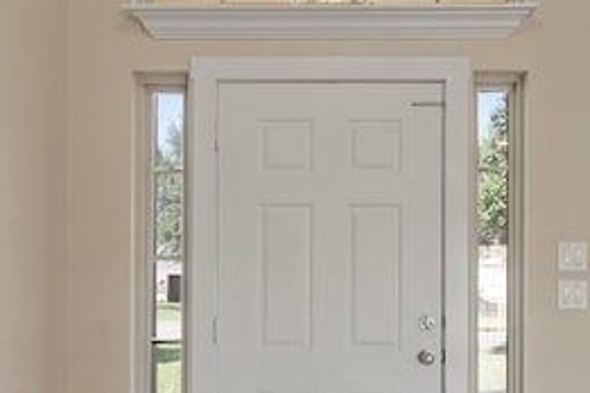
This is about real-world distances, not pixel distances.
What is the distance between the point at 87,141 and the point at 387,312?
1459mm

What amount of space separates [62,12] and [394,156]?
1.50 metres

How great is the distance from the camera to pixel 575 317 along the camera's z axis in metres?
2.83

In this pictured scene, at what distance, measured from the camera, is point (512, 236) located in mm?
3006

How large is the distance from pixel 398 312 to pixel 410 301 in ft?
0.22

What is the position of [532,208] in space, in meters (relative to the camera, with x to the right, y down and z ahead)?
(1.01, 0.06, 2.89)

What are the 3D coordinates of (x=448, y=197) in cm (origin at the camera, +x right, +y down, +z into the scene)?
(65, 1, 288)

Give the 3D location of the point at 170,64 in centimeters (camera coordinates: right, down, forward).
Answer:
(-52, -55, 304)

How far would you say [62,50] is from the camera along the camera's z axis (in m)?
2.99

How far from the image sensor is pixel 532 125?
2921mm

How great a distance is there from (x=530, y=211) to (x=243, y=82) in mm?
1331

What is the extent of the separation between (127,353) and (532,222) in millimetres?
1797

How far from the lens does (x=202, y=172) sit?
296 cm

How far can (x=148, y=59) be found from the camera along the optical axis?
3039 millimetres

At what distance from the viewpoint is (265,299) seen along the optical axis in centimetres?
289

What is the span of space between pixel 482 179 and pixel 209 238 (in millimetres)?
1225

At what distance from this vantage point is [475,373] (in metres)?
2.91

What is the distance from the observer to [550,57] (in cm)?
294
